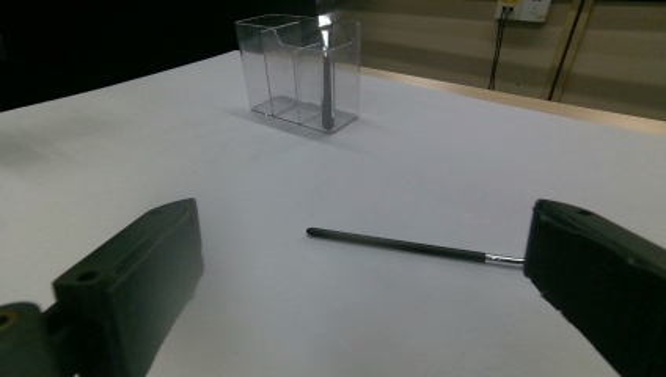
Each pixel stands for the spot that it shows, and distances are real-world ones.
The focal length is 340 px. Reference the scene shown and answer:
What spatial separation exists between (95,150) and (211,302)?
0.847 ft

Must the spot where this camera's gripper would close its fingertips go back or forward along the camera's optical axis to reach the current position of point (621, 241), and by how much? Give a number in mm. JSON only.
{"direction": "back", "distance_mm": 45}

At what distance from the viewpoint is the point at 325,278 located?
0.204 meters

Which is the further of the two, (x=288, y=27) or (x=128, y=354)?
(x=288, y=27)

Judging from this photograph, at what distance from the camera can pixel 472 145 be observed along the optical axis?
0.329 m

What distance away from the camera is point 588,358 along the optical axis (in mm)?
159

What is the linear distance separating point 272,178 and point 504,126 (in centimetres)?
24.9

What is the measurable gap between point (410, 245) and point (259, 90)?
260 mm

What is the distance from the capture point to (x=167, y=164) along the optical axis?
32.1 cm

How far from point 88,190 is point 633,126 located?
22.59 inches

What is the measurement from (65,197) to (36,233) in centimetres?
4.6

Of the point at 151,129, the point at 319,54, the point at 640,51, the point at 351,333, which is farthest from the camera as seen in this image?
the point at 640,51

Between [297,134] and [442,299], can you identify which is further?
[297,134]

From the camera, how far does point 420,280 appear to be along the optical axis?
0.201m

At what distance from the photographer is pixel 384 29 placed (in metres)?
1.569

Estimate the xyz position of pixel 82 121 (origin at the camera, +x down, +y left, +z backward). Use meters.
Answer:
(-0.080, 0.304, -0.412)

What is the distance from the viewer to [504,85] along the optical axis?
4.577ft

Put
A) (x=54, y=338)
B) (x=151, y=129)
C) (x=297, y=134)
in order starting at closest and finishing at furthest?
(x=54, y=338) < (x=297, y=134) < (x=151, y=129)

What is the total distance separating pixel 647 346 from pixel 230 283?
7.37 inches

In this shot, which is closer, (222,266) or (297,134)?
(222,266)

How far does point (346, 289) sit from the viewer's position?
197mm

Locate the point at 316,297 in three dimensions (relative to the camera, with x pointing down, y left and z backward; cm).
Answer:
(6.2, 0.9, -19.3)

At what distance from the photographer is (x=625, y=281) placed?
6.5 centimetres

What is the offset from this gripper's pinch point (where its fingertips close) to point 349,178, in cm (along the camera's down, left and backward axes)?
(-1.5, -0.6, -17.8)

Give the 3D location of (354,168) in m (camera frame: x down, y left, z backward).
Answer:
(-0.017, -0.019, -0.302)

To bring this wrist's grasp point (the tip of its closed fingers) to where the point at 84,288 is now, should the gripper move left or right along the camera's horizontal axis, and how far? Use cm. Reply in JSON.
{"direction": "left", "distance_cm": 4.8}

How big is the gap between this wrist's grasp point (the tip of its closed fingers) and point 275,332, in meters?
0.102
